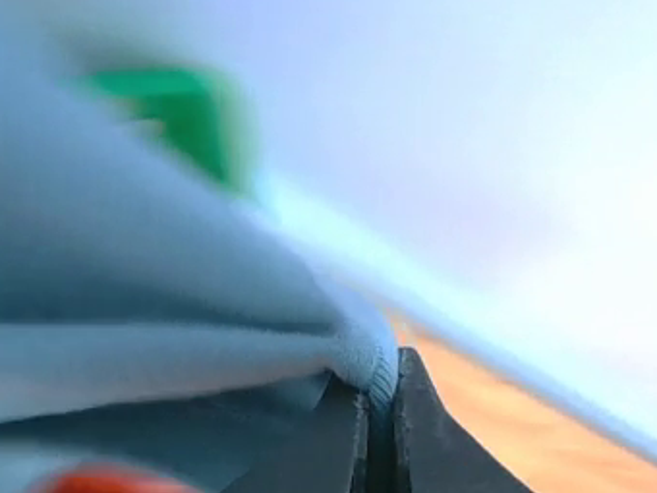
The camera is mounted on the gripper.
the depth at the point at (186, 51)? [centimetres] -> 36.9 centimetres.
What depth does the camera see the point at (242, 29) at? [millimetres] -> 341 millimetres.
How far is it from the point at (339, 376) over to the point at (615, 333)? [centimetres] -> 45.5 centimetres.
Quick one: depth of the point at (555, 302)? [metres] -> 0.510 metres.
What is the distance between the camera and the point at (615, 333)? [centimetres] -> 53.2 centimetres.
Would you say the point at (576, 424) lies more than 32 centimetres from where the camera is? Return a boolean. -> True
